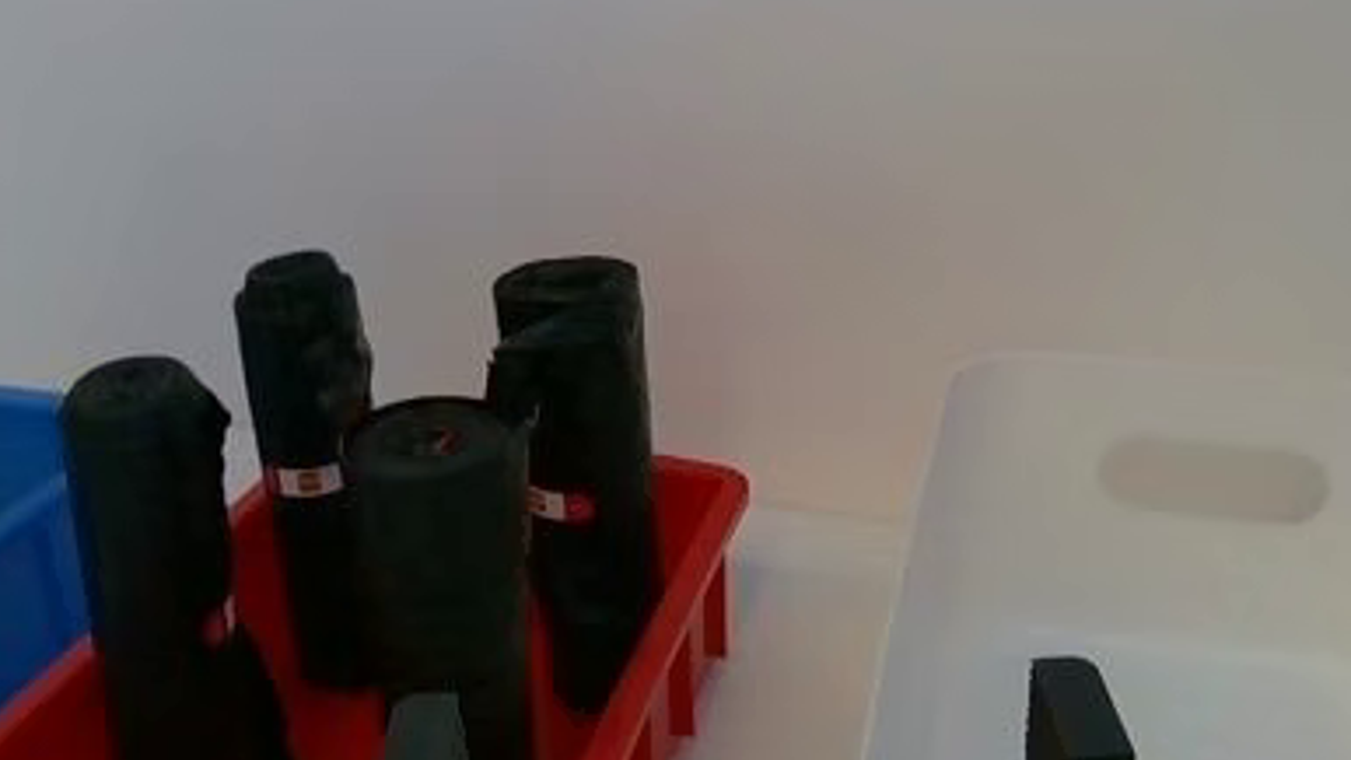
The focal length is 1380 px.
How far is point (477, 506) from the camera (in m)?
0.34
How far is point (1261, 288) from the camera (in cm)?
53.4
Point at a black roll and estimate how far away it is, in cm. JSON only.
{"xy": [197, 723], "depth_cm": 39.6}
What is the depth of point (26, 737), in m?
0.39
